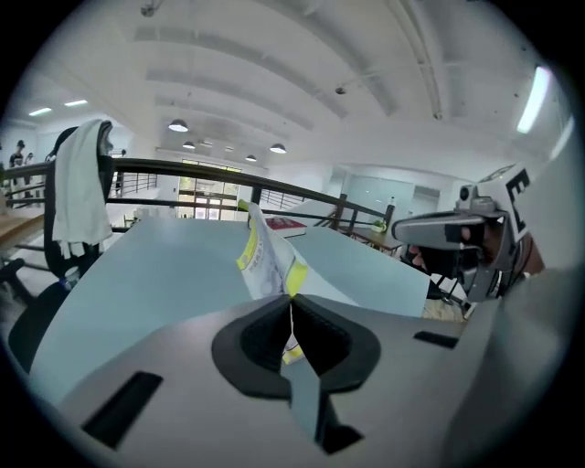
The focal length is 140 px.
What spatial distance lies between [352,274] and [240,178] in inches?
30.99

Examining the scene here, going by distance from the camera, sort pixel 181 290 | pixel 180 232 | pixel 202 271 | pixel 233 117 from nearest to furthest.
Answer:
1. pixel 181 290
2. pixel 202 271
3. pixel 180 232
4. pixel 233 117

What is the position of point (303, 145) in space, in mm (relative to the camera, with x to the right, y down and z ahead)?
(461, -3558, 5230)

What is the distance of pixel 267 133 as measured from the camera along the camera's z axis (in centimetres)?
525.3

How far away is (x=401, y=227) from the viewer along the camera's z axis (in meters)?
0.14

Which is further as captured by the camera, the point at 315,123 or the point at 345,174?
the point at 345,174

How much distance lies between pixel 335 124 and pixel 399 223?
5396mm

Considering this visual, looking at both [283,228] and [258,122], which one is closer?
[283,228]

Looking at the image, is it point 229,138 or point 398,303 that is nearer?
point 398,303

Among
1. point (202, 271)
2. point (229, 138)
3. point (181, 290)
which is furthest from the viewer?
point (229, 138)

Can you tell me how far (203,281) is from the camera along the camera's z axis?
26.4 centimetres

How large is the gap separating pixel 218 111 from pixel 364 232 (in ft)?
19.58

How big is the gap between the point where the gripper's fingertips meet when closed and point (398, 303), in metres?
0.39

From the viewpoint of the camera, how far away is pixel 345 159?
3.82m

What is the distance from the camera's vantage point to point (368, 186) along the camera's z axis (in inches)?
191.57

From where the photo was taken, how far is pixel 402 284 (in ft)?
1.35

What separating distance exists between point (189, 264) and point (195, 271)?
3.2cm

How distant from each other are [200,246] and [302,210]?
9.449 feet

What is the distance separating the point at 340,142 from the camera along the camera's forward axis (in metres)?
3.87

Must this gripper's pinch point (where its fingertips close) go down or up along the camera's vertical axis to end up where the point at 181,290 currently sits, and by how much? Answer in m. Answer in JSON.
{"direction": "down", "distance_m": 0.067}

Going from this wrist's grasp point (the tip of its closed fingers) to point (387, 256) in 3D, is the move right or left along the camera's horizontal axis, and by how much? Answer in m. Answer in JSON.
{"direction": "right", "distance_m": 0.544}

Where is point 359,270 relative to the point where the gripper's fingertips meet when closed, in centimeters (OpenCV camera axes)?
(24.5, 9.6, 36.3)

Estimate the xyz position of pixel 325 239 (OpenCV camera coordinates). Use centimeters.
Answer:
(19.2, 4.9, 76.5)

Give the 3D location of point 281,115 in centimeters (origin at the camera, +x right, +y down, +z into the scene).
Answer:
(-38.0, -399.4, 394.9)

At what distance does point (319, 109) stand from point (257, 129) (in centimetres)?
285.9

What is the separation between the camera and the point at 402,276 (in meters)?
0.48

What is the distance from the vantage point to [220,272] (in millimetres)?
309
